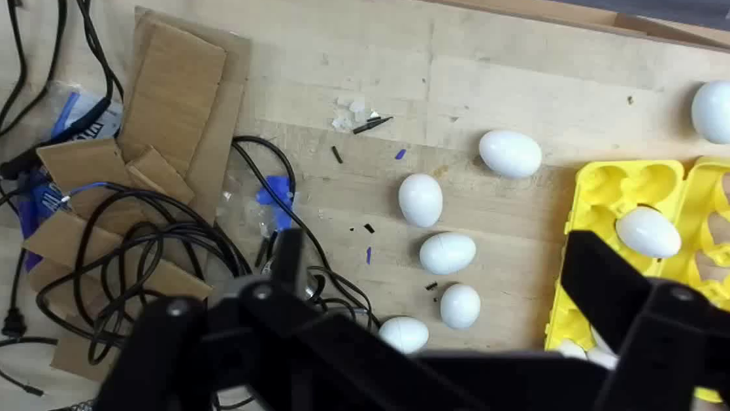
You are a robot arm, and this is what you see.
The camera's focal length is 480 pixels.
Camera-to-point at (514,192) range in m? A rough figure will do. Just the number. 0.53
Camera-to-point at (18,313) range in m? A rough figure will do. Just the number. 0.61
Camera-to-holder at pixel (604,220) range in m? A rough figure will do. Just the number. 0.53
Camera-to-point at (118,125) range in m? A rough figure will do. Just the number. 0.48
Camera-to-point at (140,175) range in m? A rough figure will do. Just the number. 0.48
